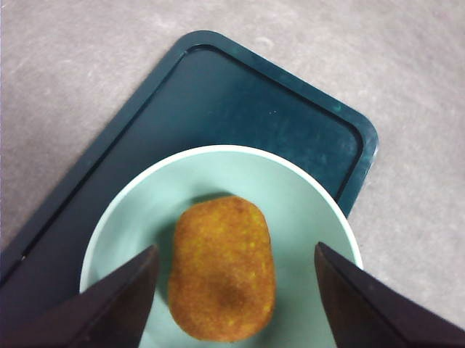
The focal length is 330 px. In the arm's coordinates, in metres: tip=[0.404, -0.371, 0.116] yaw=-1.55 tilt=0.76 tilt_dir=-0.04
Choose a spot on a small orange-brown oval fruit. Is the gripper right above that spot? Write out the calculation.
Small orange-brown oval fruit: pixel (221, 284)
Where the gripper would land: (236, 266)
Offset right in the image ≈ -0.006 m
Offset up in the image ≈ -0.008 m
Image right, in the arm's axes = (cos(yaw), sin(yaw)) = (cos(-1.55), sin(-1.55)) = (0.021, -1.000)
Image up, in the arm's axes = (-sin(yaw), cos(yaw)) = (1.000, 0.021)
Move = offset right * image right + offset up * image up = -0.006 * (0.021, -1.000) + (-0.008) * (1.000, 0.021) = (-0.008, 0.006) m
Target = tip + move = (0.404, -0.371) + (-0.008, 0.006) = (0.396, -0.365) m
Distance to move = sqrt((-0.008)^2 + 0.006^2) = 0.010 m
Lined up (within 0.02 m)? 0.010 < 0.02, so yes
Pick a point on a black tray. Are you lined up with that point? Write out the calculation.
Black tray: pixel (212, 92)
Where the gripper would land: (236, 266)
Offset right in the image ≈ -0.014 m
Offset up in the image ≈ 0.126 m
Image right, in the arm's axes = (cos(yaw), sin(yaw)) = (cos(-1.55), sin(-1.55)) = (0.021, -1.000)
Image up, in the arm's axes = (-sin(yaw), cos(yaw)) = (1.000, 0.021)
Move = offset right * image right + offset up * image up = -0.014 * (0.021, -1.000) + 0.126 * (1.000, 0.021) = (0.126, 0.017) m
Target = tip + move = (0.404, -0.371) + (0.126, 0.017) = (0.530, -0.354) m
Distance to move = sqrt(0.126^2 + 0.017^2) = 0.127 m
Lined up (within 0.02 m)? 0.127 >= 0.02, so no
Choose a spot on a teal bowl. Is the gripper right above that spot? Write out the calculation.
Teal bowl: pixel (302, 215)
Where the gripper would land: (236, 266)
Offset right in the image ≈ 0.036 m
Offset up in the image ≈ 0.026 m
Image right, in the arm's axes = (cos(yaw), sin(yaw)) = (cos(-1.55), sin(-1.55)) = (0.021, -1.000)
Image up, in the arm's axes = (-sin(yaw), cos(yaw)) = (1.000, 0.021)
Move = offset right * image right + offset up * image up = 0.036 * (0.021, -1.000) + 0.026 * (1.000, 0.021) = (0.027, -0.035) m
Target = tip + move = (0.404, -0.371) + (0.027, -0.035) = (0.431, -0.406) m
Distance to move = sqrt(0.027^2 + (-0.035)^2) = 0.044 m
Lined up (within 0.02 m)? 0.044 >= 0.02, so no
